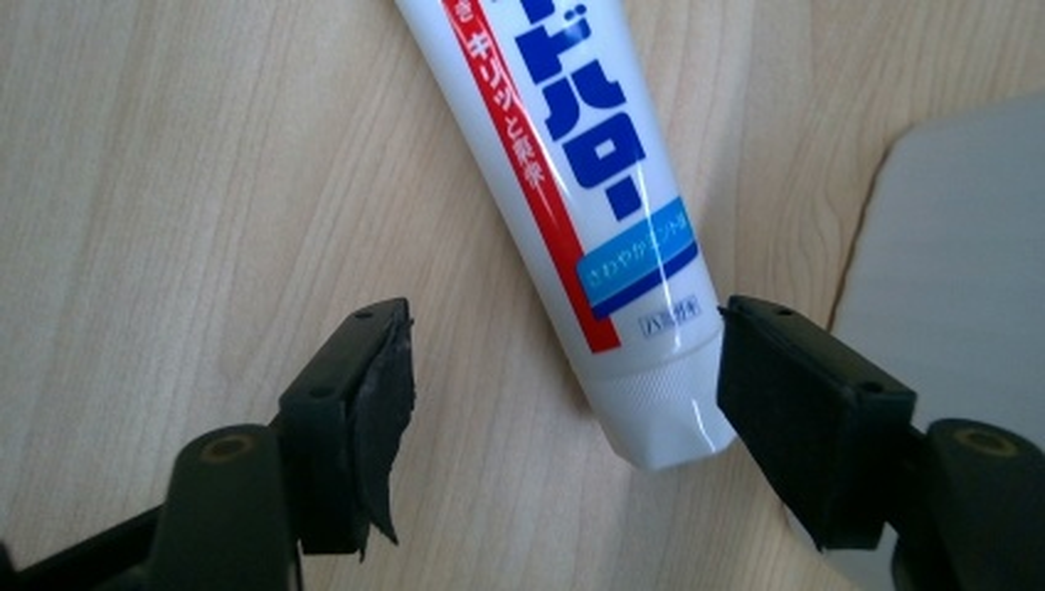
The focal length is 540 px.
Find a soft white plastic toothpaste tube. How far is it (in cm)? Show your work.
Position in the image: (531, 57)
Endpoints: (519, 244), (672, 171)
Size in pixels = √((672 − 519)² + (244 − 171)²) = 170 px
True size ≈ 4.0 cm
Distance = focal length × true size / size in pixels = 540 × 4.0 / 170 = 12.7 cm
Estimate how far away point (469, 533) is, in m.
0.15
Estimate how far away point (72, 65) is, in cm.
12.1
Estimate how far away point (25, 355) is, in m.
0.12
